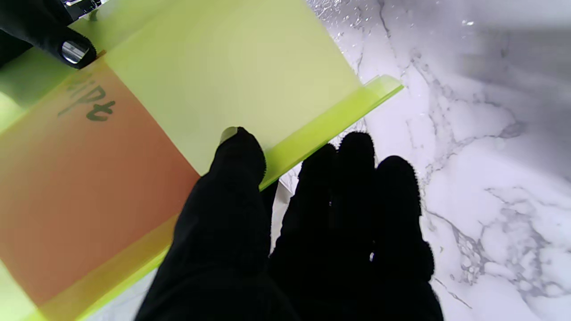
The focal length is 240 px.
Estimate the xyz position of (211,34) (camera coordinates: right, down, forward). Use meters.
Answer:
(-0.048, -0.095, 0.168)

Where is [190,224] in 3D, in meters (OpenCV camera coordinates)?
(-0.026, 0.015, 0.069)

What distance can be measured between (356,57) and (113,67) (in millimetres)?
189

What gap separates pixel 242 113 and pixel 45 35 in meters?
0.13

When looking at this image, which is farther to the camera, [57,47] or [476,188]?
[476,188]

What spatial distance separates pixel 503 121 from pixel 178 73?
0.20 metres

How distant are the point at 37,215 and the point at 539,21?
0.28 meters

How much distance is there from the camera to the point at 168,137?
0.500 ft

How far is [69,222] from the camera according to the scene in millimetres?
140

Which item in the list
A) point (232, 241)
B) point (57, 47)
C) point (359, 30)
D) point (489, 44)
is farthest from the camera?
point (359, 30)

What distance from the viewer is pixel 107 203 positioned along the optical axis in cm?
14.3

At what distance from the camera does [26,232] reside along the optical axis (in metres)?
0.14

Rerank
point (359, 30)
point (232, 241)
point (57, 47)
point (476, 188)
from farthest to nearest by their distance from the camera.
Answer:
point (359, 30) > point (476, 188) > point (57, 47) > point (232, 241)

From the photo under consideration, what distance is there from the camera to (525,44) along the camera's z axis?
0.11m

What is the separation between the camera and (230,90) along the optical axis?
0.16m

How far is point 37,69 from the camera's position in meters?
0.17

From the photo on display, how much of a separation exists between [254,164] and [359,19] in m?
0.17

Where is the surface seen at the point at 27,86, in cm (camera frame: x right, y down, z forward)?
(-17.6, -5.8, 16.6)

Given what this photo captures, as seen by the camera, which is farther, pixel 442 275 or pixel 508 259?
pixel 442 275

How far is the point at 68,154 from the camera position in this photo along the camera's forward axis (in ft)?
0.49

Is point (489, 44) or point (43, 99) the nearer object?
point (489, 44)

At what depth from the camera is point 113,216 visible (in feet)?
0.46

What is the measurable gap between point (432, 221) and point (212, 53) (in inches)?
9.26
